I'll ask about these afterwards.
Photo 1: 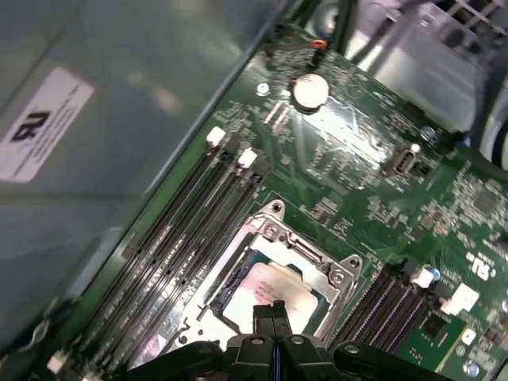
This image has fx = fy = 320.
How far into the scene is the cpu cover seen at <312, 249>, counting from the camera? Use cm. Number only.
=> 17.9
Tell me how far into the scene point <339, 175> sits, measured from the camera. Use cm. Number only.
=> 18.5
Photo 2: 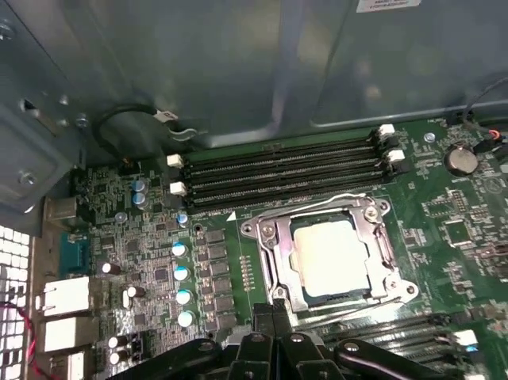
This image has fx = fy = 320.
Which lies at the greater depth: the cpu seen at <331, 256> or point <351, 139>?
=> point <351, 139>
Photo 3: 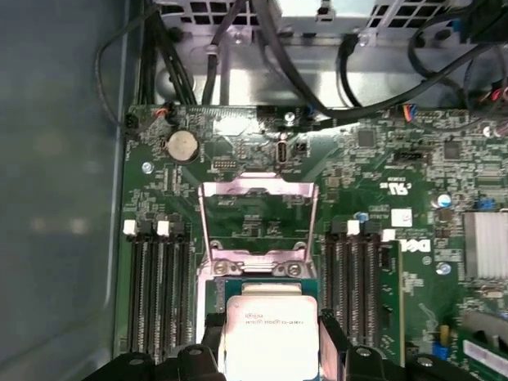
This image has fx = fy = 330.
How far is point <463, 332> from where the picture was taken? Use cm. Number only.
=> 17.9
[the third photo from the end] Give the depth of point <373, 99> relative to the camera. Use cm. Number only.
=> 18.6
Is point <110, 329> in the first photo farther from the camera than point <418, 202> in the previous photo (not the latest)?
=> No
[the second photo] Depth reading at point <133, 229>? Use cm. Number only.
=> 20.6
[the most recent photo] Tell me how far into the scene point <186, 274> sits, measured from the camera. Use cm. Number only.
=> 20.5
